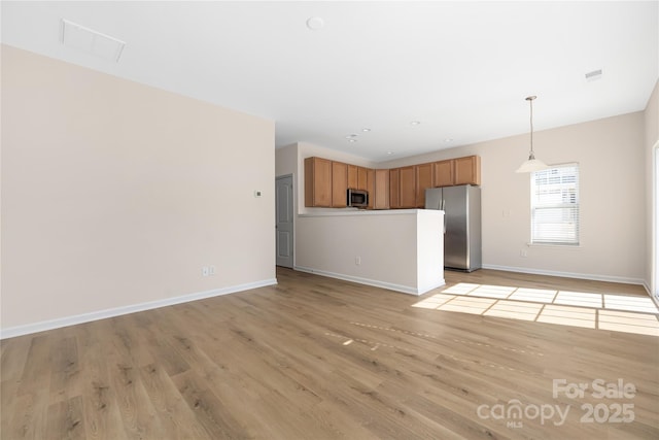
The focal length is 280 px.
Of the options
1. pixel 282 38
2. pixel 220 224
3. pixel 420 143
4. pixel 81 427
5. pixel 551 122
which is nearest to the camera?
pixel 81 427

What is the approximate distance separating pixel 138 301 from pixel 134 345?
3.36 feet

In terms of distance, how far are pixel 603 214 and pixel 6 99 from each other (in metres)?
7.67

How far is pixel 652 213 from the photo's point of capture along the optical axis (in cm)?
362

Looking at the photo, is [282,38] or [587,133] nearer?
[282,38]

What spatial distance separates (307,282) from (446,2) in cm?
384

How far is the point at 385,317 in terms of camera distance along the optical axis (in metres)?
2.92

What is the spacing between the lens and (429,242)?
4.04m

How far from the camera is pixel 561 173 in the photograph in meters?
4.91

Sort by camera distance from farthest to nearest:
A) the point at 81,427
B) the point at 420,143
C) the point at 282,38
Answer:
the point at 420,143, the point at 282,38, the point at 81,427

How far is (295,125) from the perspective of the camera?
15.4ft

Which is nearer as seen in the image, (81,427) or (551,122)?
(81,427)

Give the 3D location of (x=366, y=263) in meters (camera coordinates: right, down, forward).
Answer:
(0.58, 0.69, 4.42)

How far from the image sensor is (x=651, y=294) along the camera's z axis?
3602mm

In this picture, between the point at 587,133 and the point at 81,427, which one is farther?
the point at 587,133

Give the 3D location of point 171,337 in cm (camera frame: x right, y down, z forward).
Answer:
(-141, 104, 246)

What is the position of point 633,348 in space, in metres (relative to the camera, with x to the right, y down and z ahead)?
(2.38, 1.01, 2.16)

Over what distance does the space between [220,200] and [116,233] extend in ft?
4.08

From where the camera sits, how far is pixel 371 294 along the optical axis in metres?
3.84

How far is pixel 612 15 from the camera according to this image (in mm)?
2176

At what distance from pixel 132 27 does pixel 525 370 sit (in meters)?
3.97

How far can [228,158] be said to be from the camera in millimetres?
3951

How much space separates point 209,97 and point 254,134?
2.69 feet
